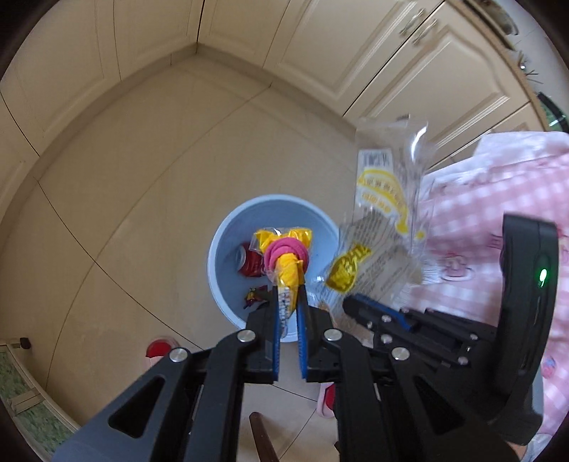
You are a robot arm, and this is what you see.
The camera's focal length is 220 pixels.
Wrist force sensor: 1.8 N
Q: Estimate depth: the surface at x=310, y=140. Measure in inches.
A: Maybe 30.7 in.
Q: distance from camera to the floor at pixel x=125, y=213 (inches)?
A: Roughly 19.3 in from the viewpoint.
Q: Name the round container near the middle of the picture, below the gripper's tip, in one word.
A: Bowl
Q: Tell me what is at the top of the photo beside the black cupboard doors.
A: The cupboard doors are cream, not black.
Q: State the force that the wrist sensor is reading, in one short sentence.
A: The wrist force sensor reads 1.8 N.
Q: Not the pixel distance, the real one: how far is the surface at x=352, y=108 from the floor at pixel x=125, y=213 (inches)?
A: I get 34.1 in.
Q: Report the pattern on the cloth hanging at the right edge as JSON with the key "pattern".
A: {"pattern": "checked"}
